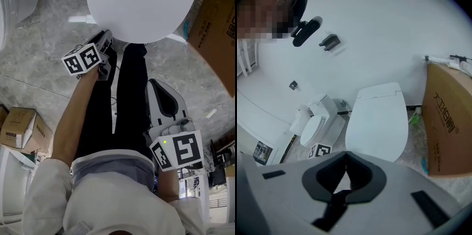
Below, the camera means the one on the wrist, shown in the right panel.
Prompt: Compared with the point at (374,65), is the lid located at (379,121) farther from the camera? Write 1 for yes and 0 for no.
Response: 0

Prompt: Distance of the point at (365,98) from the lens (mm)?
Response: Depth: 608 millimeters.

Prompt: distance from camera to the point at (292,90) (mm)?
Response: The camera is 1208 millimeters from the point at (292,90).

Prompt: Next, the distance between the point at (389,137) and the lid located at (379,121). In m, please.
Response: 0.118 meters

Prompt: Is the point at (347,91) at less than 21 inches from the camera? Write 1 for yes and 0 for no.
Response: 0

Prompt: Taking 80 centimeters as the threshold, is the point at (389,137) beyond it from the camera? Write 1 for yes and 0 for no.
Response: 0

